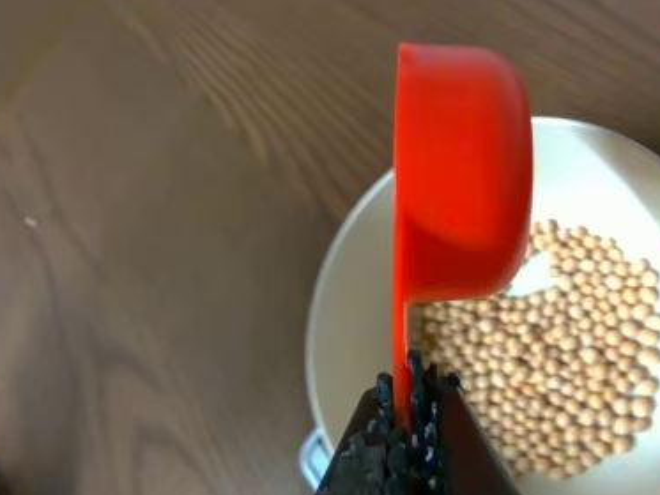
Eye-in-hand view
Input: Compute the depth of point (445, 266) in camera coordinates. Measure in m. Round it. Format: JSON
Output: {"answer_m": 0.10}
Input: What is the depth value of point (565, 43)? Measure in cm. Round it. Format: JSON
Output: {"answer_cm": 34}
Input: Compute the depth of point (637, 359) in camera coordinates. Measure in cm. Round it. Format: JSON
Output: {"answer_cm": 23}
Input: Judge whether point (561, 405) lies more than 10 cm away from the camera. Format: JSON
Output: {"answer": true}
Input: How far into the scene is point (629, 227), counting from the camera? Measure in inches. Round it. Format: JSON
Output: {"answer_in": 9}
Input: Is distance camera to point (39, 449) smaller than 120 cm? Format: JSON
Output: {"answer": true}
